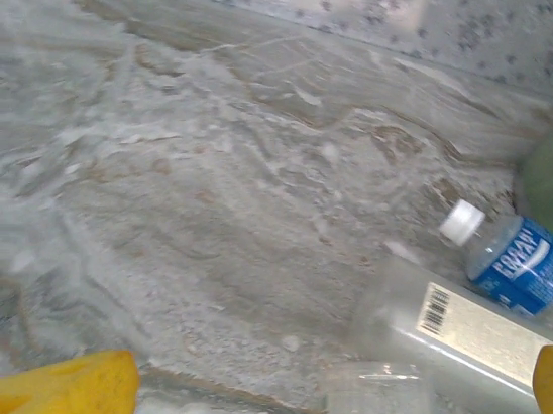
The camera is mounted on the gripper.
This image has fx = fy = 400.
**Question:** Check the distance from my fingertips to the blue-labelled bottle near <520, 263>. Report lengths in centimeters. Round it. Leave out the unit.
**Answer:** 21

